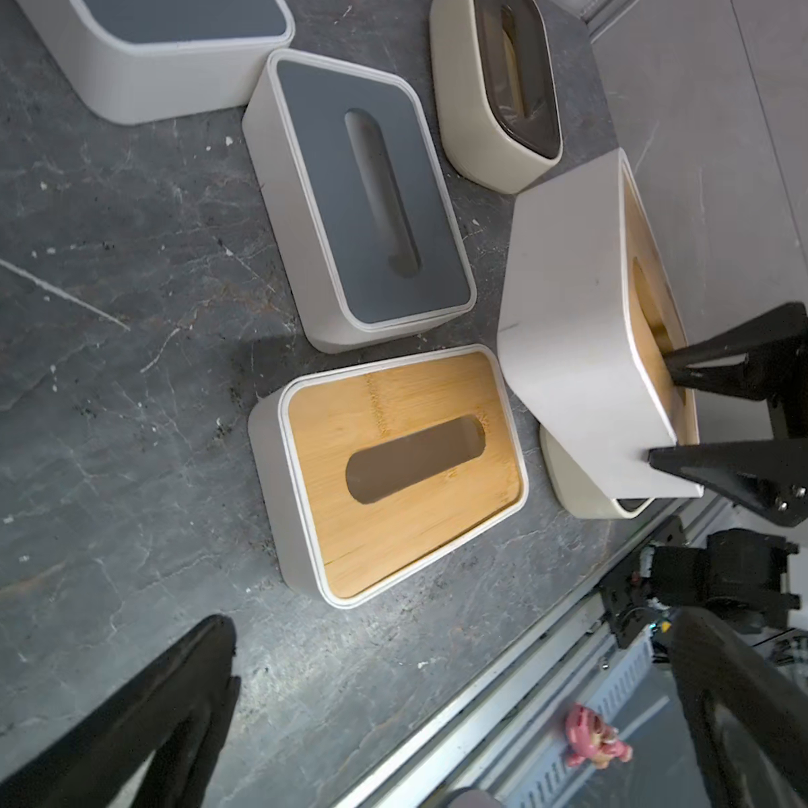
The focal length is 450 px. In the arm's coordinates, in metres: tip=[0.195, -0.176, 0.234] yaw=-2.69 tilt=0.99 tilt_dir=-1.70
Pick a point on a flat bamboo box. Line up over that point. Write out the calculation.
Flat bamboo box: pixel (399, 475)
Spot straight below the gripper: (208, 577)
Gap right in the image: about 0.087 m
Gap up in the image: about 0.054 m
Image right, in the arm's axes = (cos(yaw), sin(yaw)) = (cos(-2.69), sin(-2.69)) = (-0.900, -0.436)
Image up, in the arm's axes = (-sin(yaw), cos(yaw)) = (0.436, -0.900)
Move = gap right * image right + gap up * image up = 0.087 * (-0.900, -0.436) + 0.054 * (0.436, -0.900) = (-0.055, -0.087) m
Goal = tip + move = (0.195, -0.176) + (-0.055, -0.087) = (0.140, -0.263) m
Length of the move = sqrt((-0.055)^2 + (-0.087)^2) = 0.103 m
Lined up to begin with (within 0.02 m)? 0.103 >= 0.02, so no
